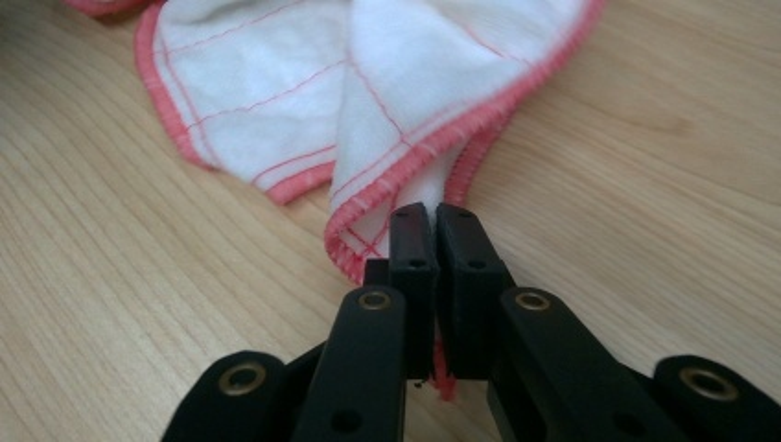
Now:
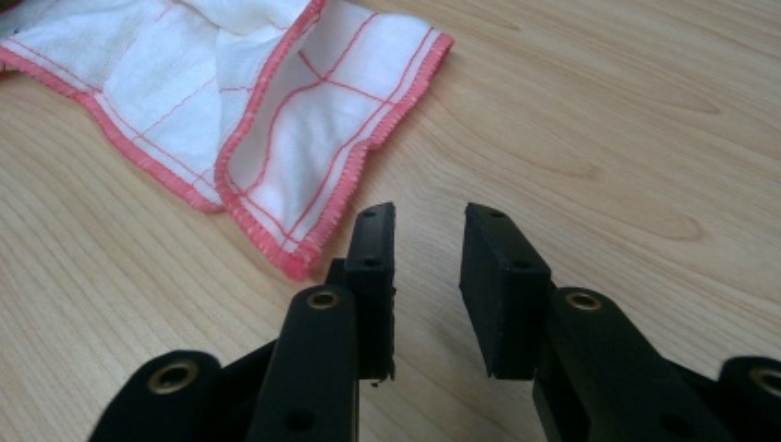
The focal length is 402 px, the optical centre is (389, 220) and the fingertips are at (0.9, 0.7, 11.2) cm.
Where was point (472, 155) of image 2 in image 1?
[539, 104]
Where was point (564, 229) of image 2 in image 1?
[647, 189]
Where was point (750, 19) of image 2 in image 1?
out of view
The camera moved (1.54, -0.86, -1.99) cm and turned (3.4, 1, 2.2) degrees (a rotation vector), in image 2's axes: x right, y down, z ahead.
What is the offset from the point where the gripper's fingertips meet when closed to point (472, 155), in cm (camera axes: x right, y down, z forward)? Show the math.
Same point in image 1: (539, 104)
Lens distortion: small
Without the rotation = (539, 104) rotated by (-3.4, -1, -2.2) degrees = (525, 125)
Shift in x = 525 - 472 = 53 px
Pixels from centre = 525 - 389 = 136 px
Depth = (focal length × move right - pixels from centre × move ahead) / shift = (402 × 1.54 - 136 × (-1.99)) / 53 = (619.08 - (-270.64)) / 53 = 889.72 / 53 = 16.8 cm
Right of the camera = (x - centre x) × depth / focal length = (472 - 389) × 16.8 / 402 = 3.5 cm
Down from the camera = (y - centre y) × depth / focal length = (155 - 220) × 16.8 / 402 = -2.7 cm
Offset = (right, down, depth) - fingertips = (3.5, -2.7, 16.8) - (0.9, 0.7, 11.2) = (2.6, -3.4, 5.6) cm
Between the fingers? no
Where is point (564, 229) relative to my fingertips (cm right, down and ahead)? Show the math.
Same point in image 1: (647, 189)
Lens distortion: small
Without the rotation = (647, 189) rotated by (-3.4, -1, -2.2) degrees = (635, 204)
Shift in x = 635 - 564 = 71 px
Pixels from centre = 635 - 389 = 246 px
Depth = (focal length × move right - pixels from centre × move ahead) / shift = (402 × 1.54 - 246 × (-1.99)) / 71 = (619.08 - (-489.54)) / 71 = 1108.62 / 71 = 15.6 cm
Right of the camera = (x - centre x) × depth / focal length = (564 - 389) × 15.6 / 402 = 6.8 cm
Down from the camera = (y - centre y) × depth / focal length = (229 - 220) × 15.6 / 402 = 0.3 cm
Offset = (right, down, depth) - fingertips = (6.8, 0.3, 15.6) - (0.9, 0.7, 11.2) = (5.9, -0.4, 4.4) cm
Between the fingers? no
